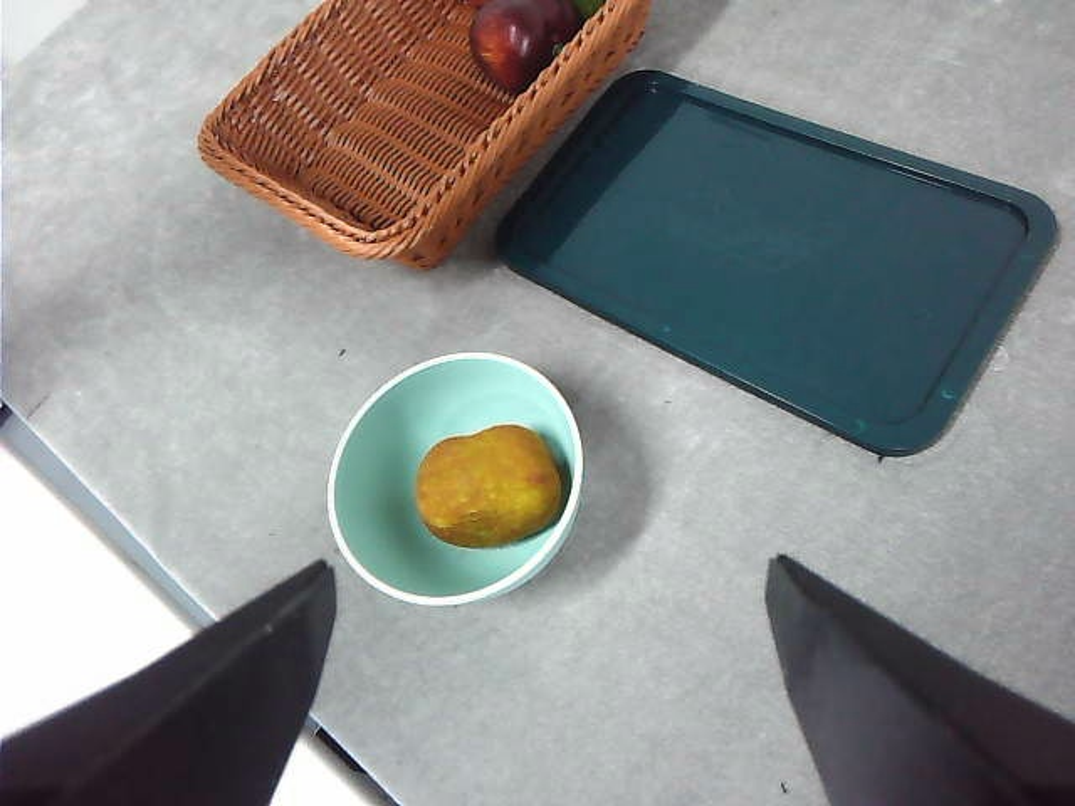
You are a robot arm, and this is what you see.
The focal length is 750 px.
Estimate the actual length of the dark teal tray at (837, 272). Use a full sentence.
The longest measurement of the dark teal tray at (837, 272) is around 27 centimetres.

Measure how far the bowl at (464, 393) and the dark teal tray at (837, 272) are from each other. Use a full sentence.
The distance from the bowl at (464, 393) to the dark teal tray at (837, 272) is 20 centimetres.

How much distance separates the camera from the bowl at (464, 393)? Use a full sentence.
The bowl at (464, 393) appears at a camera distance of 39 centimetres.

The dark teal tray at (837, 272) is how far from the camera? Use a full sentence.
In this image, the depth of the dark teal tray at (837, 272) is roughly 40 centimetres.

